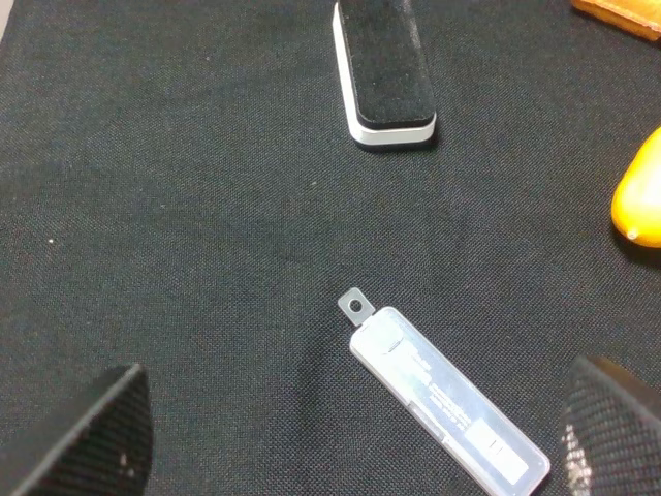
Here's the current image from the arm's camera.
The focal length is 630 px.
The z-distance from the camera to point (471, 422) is 35 cm.
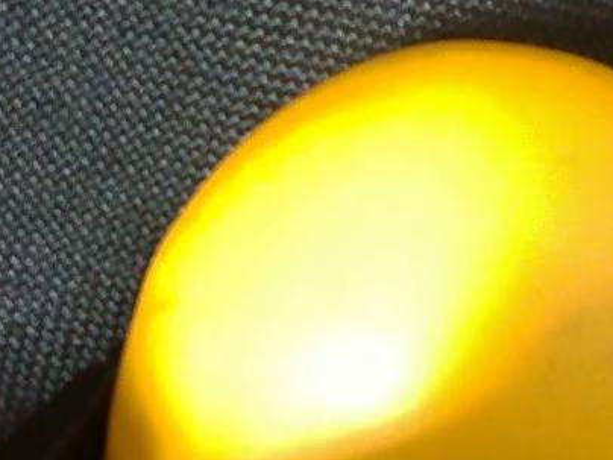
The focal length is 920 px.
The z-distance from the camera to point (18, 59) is 11 cm.
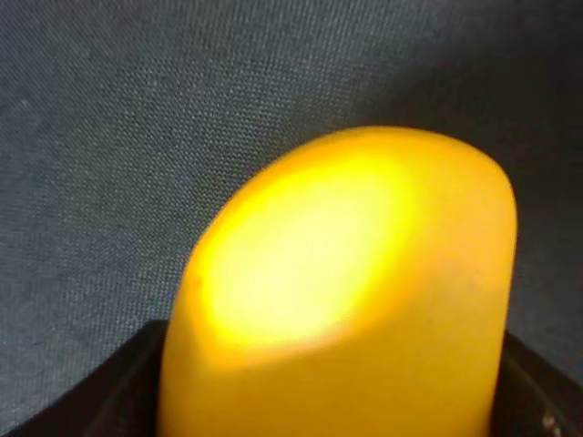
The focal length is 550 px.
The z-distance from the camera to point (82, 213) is 21 cm.
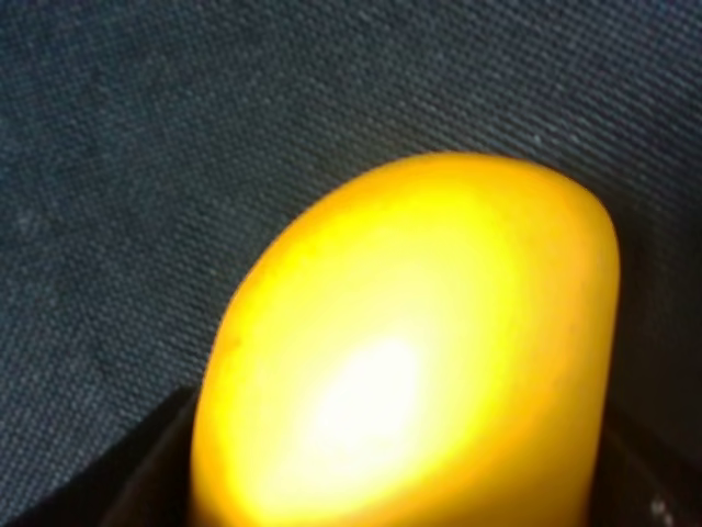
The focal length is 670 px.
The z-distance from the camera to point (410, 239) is 8 cm.
